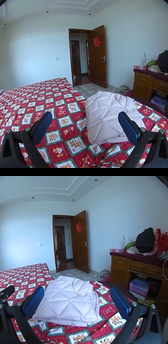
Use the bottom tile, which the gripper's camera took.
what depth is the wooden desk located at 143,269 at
81.4 centimeters.
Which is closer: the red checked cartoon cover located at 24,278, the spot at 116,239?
The red checked cartoon cover located at 24,278.
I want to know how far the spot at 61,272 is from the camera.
258.7 centimeters.
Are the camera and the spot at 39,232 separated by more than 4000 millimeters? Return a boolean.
False
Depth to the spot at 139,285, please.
92.8 centimeters.
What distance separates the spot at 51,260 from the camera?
245.8 centimeters.
